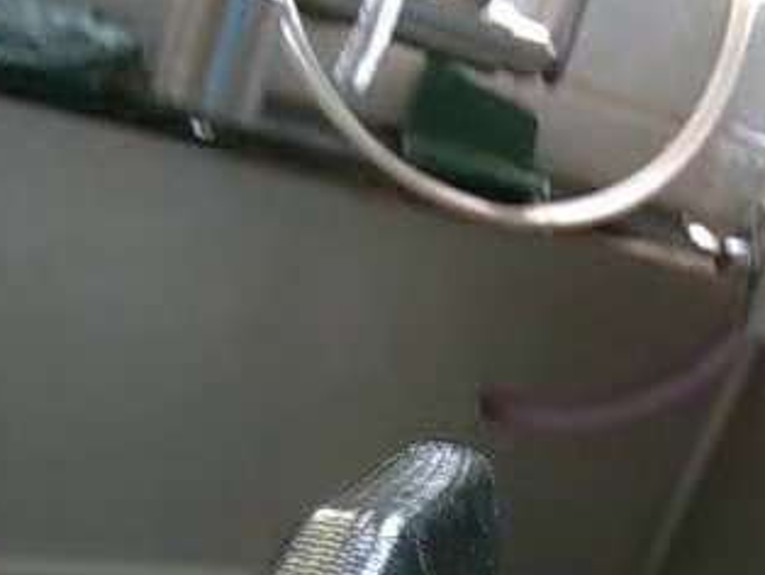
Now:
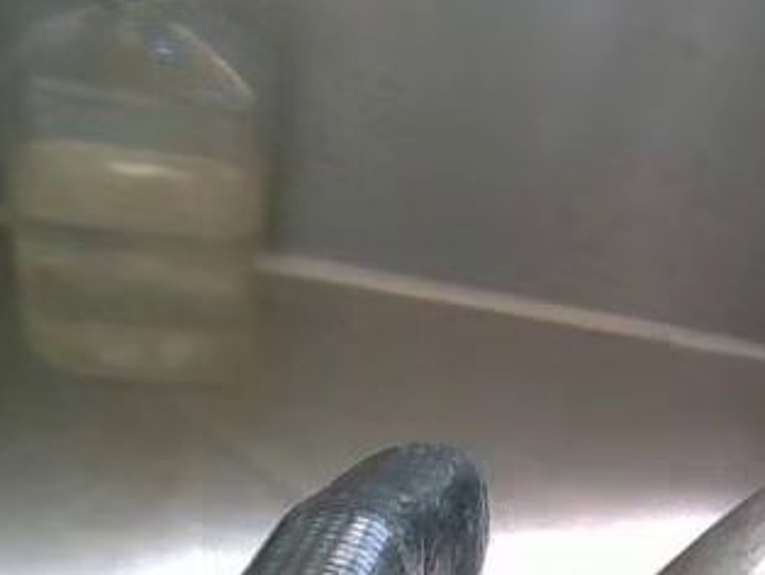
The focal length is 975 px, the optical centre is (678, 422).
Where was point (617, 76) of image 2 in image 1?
[201, 356]
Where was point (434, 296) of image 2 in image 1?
[39, 572]
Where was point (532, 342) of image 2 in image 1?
out of view
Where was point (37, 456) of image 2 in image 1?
out of view
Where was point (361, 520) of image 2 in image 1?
on the gripper
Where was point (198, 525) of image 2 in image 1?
out of view
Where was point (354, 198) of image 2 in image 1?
out of view
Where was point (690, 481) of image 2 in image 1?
out of view
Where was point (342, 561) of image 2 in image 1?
on the gripper
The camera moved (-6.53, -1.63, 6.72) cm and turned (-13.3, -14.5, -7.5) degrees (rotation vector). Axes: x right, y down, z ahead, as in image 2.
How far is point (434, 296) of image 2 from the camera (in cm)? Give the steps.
Match in image 1: (39, 572)
Lens distortion: too large to triangulate
Estimated depth ≈ 45.7 cm
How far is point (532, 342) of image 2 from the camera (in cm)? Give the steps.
Match in image 1: out of view, so can't triangulate
Estimated depth ≈ 46.5 cm
